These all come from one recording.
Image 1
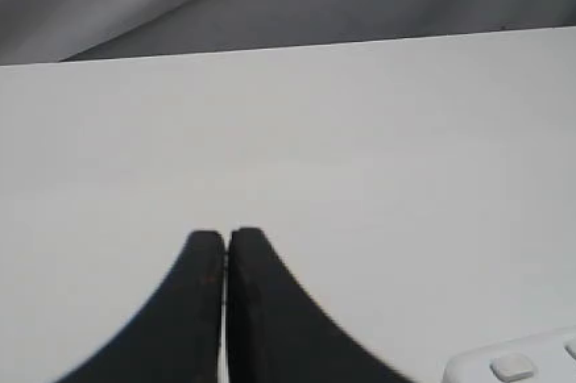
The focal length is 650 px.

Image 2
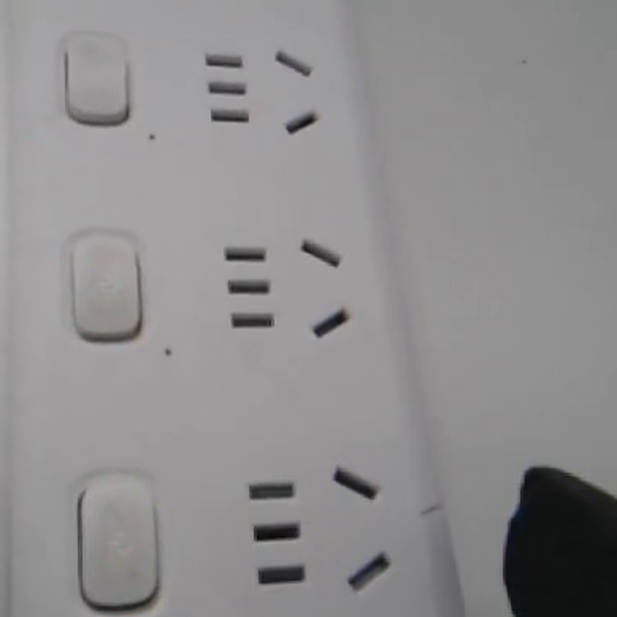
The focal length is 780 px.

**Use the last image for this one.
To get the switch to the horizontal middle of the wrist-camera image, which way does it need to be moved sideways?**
right

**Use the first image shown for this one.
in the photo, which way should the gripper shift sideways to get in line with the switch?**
right

